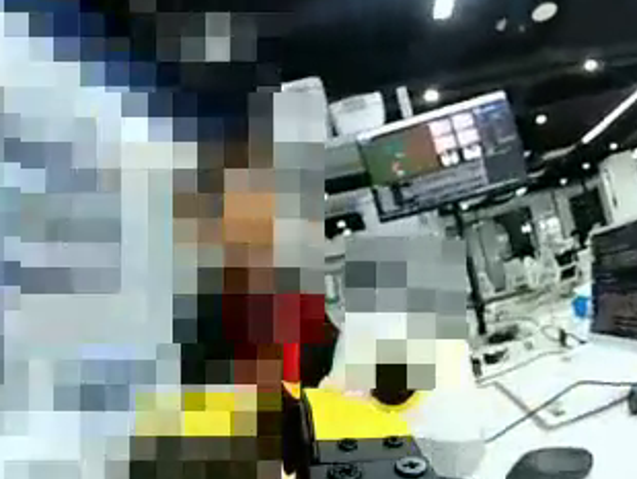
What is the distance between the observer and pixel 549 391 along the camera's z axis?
693 mm

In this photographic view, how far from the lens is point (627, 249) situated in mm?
702

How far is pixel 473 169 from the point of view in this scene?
1.59 meters

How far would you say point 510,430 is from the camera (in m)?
0.58

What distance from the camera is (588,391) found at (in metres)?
0.61

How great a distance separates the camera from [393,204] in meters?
1.70

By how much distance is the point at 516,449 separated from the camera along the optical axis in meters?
0.51

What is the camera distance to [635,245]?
0.67m

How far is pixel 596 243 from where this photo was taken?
2.743 ft
